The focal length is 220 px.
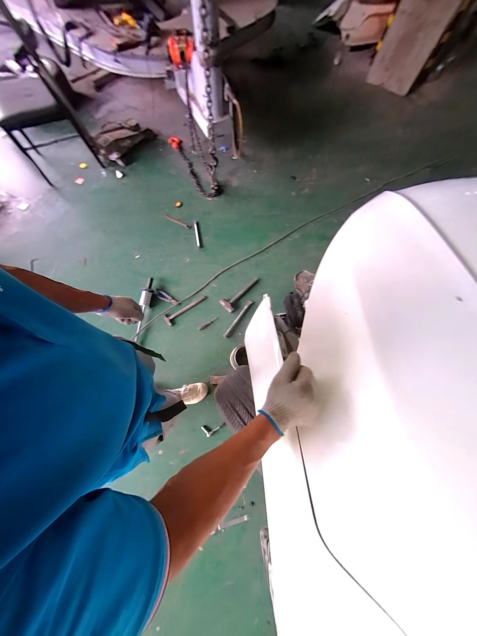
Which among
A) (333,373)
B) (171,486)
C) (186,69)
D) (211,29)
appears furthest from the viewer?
(186,69)

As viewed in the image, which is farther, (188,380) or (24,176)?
(24,176)

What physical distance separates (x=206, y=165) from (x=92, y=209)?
1005 mm

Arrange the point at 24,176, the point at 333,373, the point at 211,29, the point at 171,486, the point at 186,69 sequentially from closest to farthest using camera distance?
the point at 171,486, the point at 333,373, the point at 211,29, the point at 186,69, the point at 24,176

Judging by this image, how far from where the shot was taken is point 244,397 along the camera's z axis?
0.790 m

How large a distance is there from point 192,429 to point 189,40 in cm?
232.5

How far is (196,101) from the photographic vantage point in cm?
149.6

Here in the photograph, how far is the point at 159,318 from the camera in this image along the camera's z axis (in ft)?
4.774

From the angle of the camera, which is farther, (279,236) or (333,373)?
(279,236)

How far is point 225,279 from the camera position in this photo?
5.361 feet

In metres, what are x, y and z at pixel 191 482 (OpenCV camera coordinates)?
(-0.068, 0.240, 0.315)

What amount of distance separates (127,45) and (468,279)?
7.660 feet

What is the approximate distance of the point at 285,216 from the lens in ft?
6.001

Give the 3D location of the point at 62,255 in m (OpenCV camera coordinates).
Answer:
(-1.295, -0.460, 1.595)

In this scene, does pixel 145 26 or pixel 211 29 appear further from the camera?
pixel 145 26

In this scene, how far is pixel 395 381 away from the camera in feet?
1.353

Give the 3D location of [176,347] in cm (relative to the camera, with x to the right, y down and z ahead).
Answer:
(-41.1, 19.3, 143.8)

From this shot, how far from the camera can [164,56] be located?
4.596ft

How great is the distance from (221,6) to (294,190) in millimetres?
1376

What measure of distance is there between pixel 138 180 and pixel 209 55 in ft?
3.218

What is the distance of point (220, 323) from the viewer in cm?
147.1

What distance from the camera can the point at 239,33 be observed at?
1663mm

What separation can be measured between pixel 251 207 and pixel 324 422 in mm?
1796
